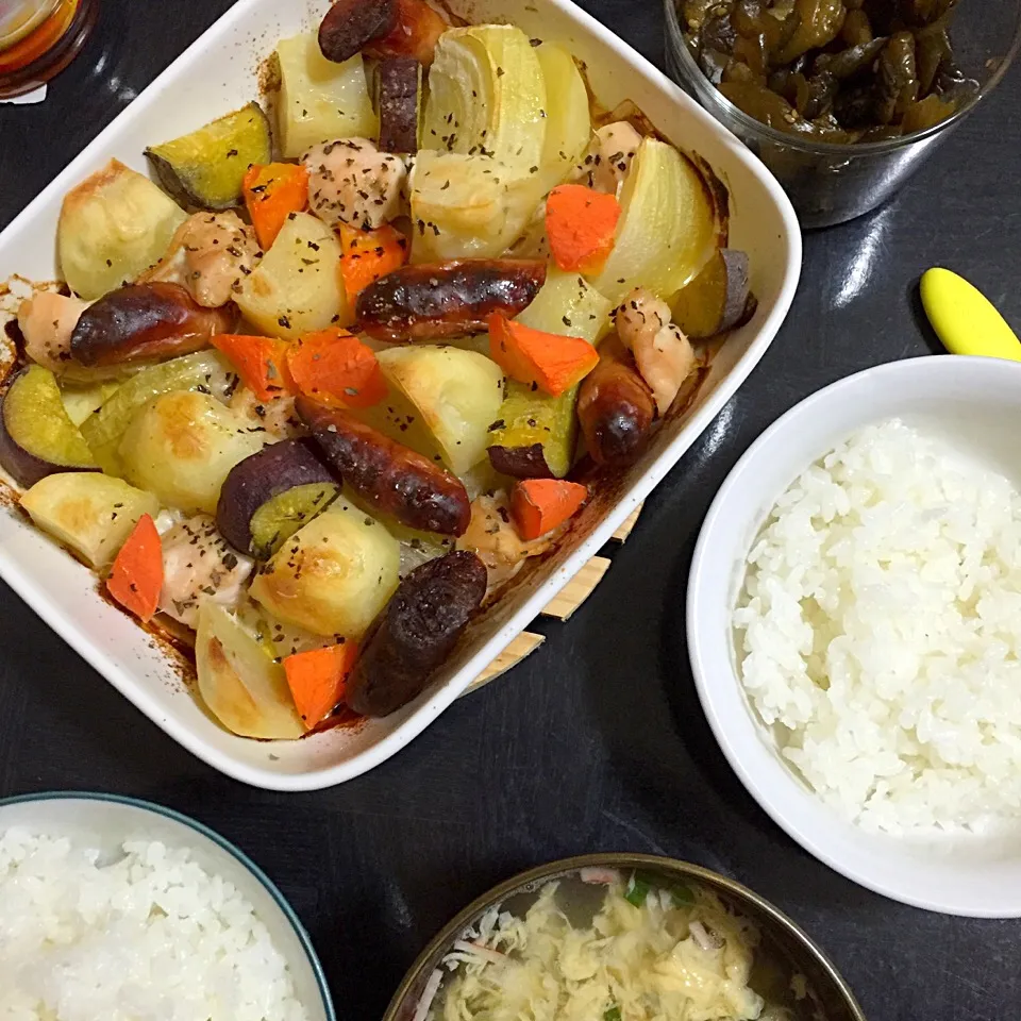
The longest visible dimension of the grilled sausage at pixel column 447, row 297 is 6.1 centimeters.
The estimate for the length of the orange carrot piece at pixel column 539, row 355 is 3.4 centimeters.
The grilled sausage at pixel column 447, row 297 is roughly 2.3 centimeters across.
